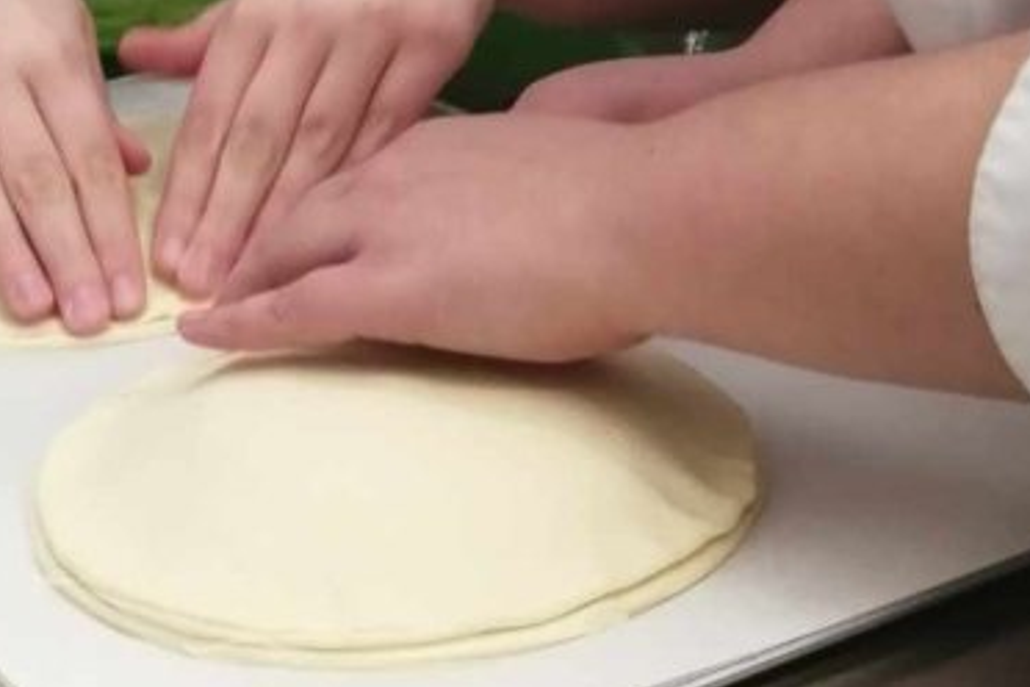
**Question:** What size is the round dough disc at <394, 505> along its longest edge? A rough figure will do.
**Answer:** 20cm, roughly.

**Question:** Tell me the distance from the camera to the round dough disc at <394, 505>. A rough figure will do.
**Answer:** The camera is 79cm from the round dough disc at <394, 505>.

